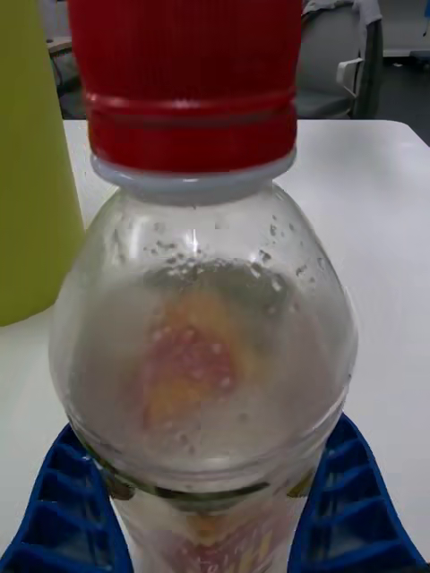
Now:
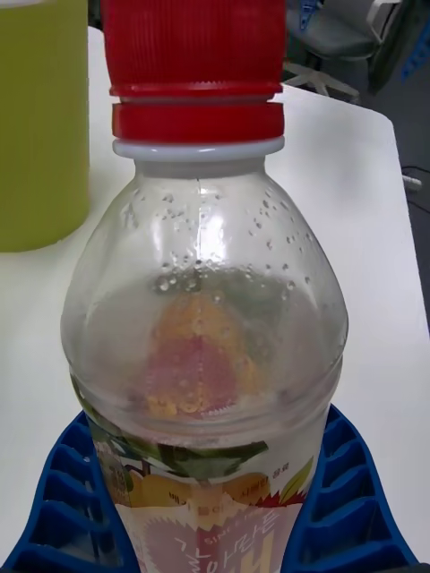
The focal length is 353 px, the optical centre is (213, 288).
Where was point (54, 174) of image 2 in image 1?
[21, 209]
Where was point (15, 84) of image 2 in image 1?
out of view
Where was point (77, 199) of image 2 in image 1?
[63, 246]
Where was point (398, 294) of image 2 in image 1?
out of view
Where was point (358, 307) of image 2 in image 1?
out of view
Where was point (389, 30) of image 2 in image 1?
[360, 85]
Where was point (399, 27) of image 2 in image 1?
[368, 80]
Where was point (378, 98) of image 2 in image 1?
hidden
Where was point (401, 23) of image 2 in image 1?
[370, 76]
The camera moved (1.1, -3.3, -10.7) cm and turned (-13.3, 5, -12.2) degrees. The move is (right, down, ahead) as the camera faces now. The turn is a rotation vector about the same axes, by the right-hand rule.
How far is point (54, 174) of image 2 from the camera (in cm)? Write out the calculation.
Same point in image 1: (21, 209)
Lens distortion: small
With the camera's turn undone = (21, 209) rotated by (13.3, -5, 12.2) degrees = (-9, 59)
Disparity in y = 59 - 174 = -115 px
Pixels from centre = 59 - 288 = -229 px
Depth = (focal length × move down - pixels from centre × move ahead) / disparity = (353 × (-3.3) - (-229) × (-10.7)) / (-115) = (-1164.9 - 2450.3) / (-115) = -3615.2 / (-115) = 31.4 cm
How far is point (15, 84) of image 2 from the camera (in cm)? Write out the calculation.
Same point in image 1: out of view, so can't triangulate
Estimated depth ≈ 23.6 cm
